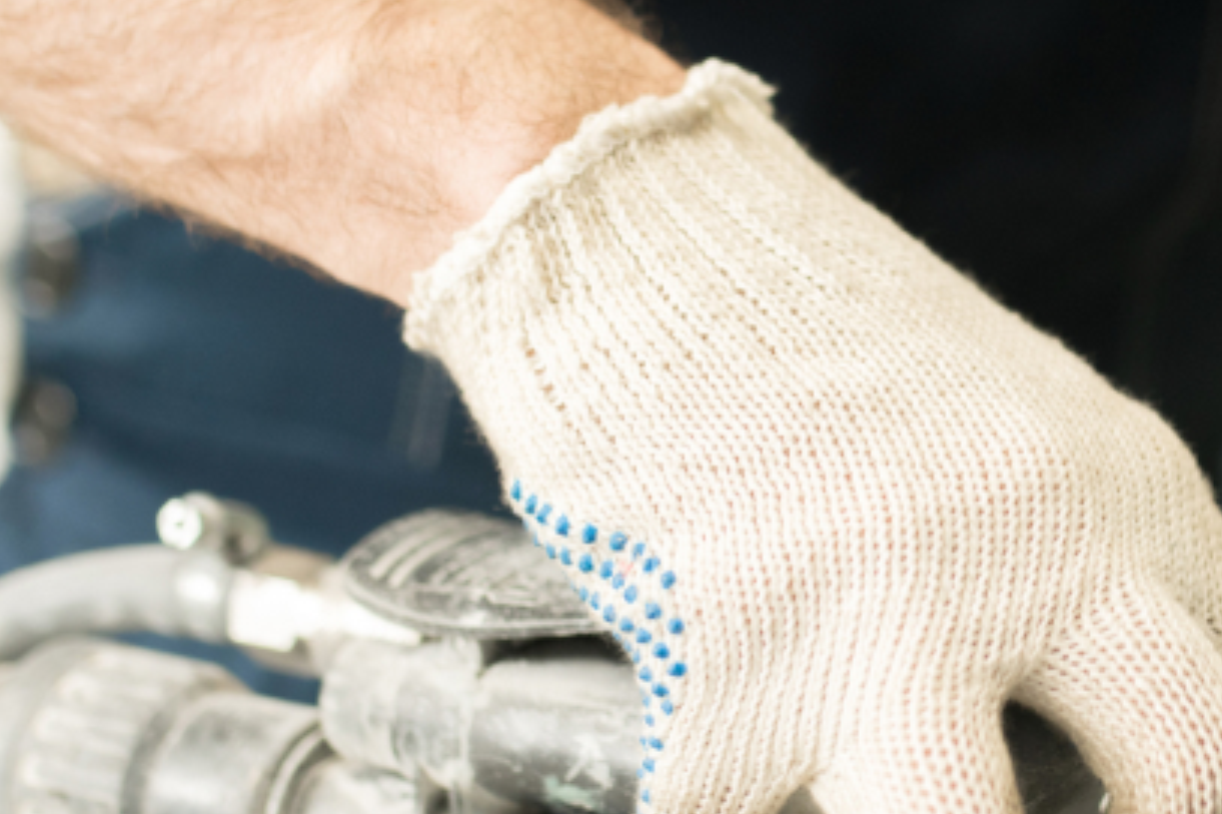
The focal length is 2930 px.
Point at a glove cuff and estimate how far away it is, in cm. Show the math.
Pixel: (562, 181)
Edges: (406, 310), (734, 64)
Apparent span = sqrt((734 - 406)**2 + (310 - 64)**2) = 410 px
Physical span ~ 7.3 cm
Depth = focal length * physical span / apparent span = 2930 * 7.3 / 410 = 52.2 cm
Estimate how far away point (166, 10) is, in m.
0.560
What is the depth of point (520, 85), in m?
0.535
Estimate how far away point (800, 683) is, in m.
0.485
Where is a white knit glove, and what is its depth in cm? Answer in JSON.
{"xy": [869, 566], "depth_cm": 48.5}
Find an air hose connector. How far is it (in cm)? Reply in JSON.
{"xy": [142, 782], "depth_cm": 57.3}
